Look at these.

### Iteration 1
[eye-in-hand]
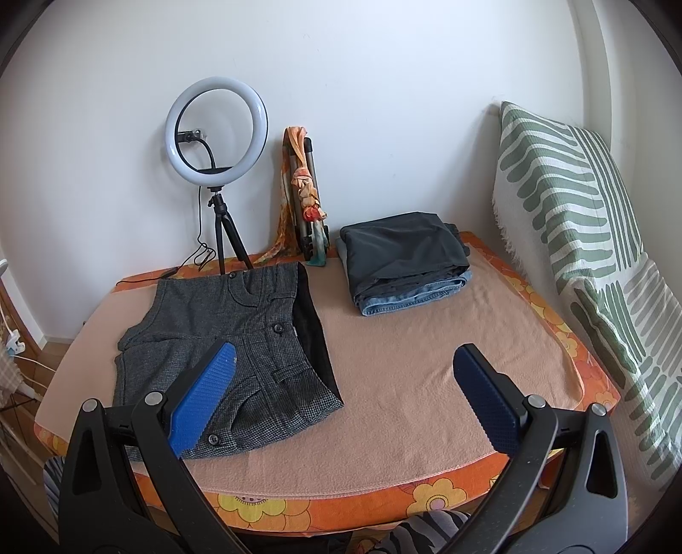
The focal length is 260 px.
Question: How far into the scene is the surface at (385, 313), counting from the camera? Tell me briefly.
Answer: About 0.473 m.

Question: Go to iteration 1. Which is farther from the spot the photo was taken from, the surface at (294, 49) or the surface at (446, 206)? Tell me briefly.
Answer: Looks like the surface at (446, 206).


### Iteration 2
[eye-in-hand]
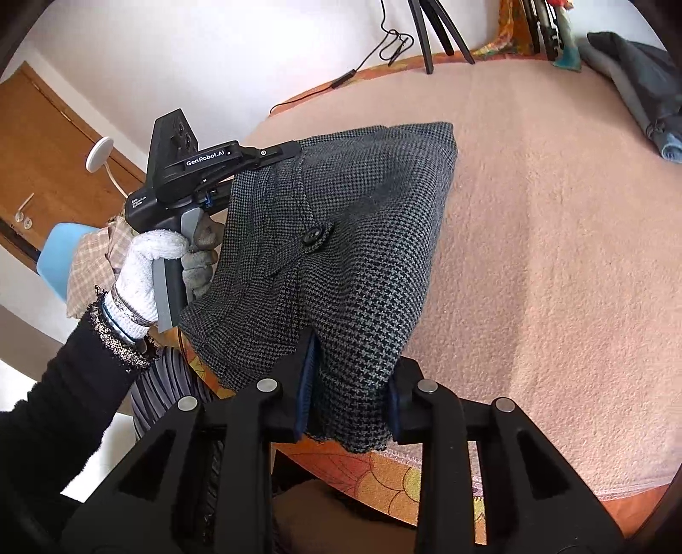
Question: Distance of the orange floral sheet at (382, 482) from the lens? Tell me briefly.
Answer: I'd say 0.129 m.

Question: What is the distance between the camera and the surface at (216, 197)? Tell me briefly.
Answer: Roughly 0.235 m from the viewpoint.

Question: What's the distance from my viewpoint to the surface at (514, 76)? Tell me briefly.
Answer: It's roughly 0.230 m from the lens.

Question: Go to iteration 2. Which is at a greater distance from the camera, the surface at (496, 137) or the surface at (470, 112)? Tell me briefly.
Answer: That's the surface at (470, 112).

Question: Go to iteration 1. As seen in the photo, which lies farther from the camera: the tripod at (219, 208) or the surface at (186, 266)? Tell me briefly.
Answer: That's the surface at (186, 266).

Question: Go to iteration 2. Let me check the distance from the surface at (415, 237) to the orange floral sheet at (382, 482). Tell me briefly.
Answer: Just about 0.154 m.

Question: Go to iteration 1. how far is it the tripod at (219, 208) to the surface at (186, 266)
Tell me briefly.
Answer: ~0.264 m

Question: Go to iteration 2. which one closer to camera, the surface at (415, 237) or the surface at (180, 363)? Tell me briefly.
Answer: It looks like the surface at (415, 237) is nearer.

